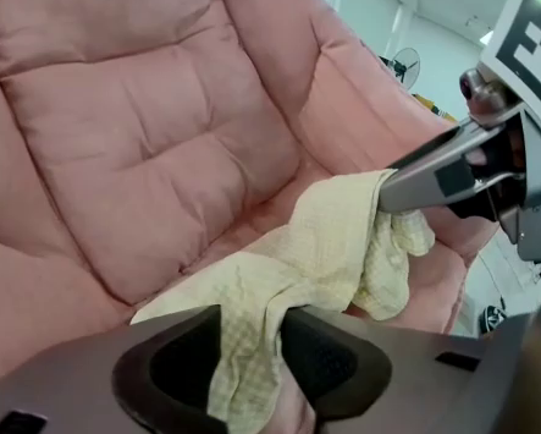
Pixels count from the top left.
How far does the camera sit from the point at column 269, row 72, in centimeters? The camera is 27.2 centimeters from the point at column 269, row 72.
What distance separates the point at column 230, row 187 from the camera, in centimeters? I'd say 26.2 centimeters.
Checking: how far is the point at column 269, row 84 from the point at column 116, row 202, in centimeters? The distance is about 29.8 centimeters.
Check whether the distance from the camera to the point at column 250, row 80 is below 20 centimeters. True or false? False.
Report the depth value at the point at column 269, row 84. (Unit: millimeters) Depth: 284 millimeters.
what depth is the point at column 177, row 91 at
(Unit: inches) I'd say 7.8 inches.
